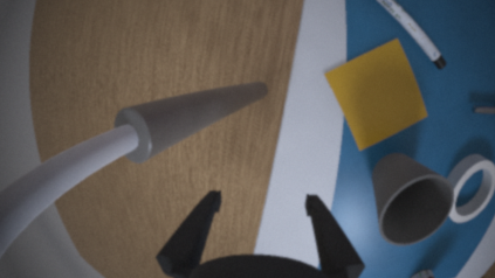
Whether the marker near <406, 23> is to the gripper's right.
yes
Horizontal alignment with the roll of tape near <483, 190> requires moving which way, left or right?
Right, as far as I can tell.
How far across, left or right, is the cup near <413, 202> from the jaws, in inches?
Estimate: 6.8 inches to the right.
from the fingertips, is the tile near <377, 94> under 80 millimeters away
no
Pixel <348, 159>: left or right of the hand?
Pretty sure it's right.
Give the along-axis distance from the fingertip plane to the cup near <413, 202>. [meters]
0.021 meters along the approach axis.
